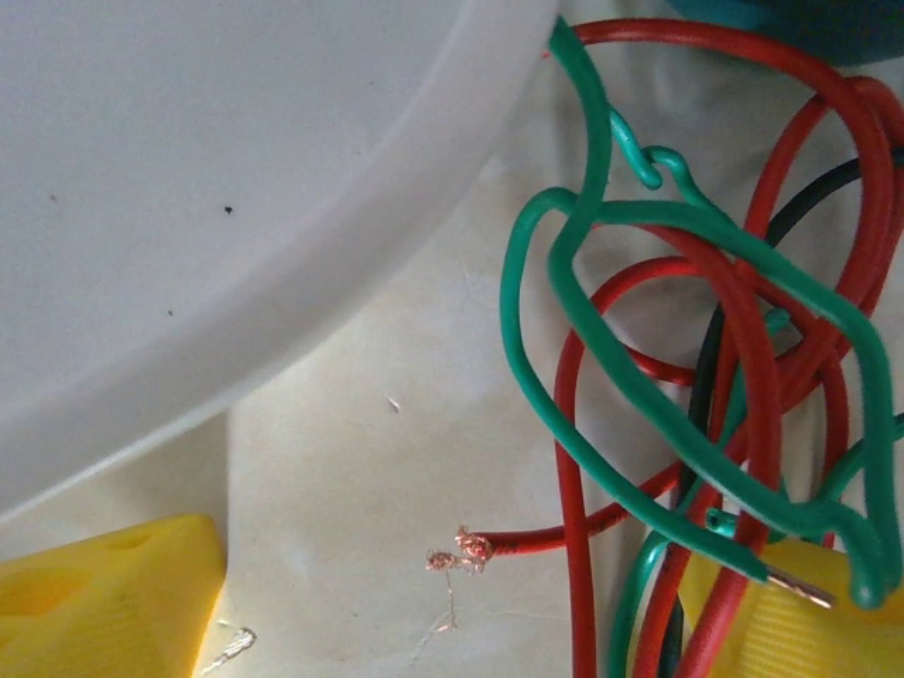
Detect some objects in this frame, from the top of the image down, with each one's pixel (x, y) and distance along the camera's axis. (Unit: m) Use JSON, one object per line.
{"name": "red wire", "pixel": [870, 112], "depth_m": 0.087}
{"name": "white plastic plate", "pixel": [194, 195], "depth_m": 0.099}
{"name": "black wire", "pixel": [801, 204], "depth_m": 0.099}

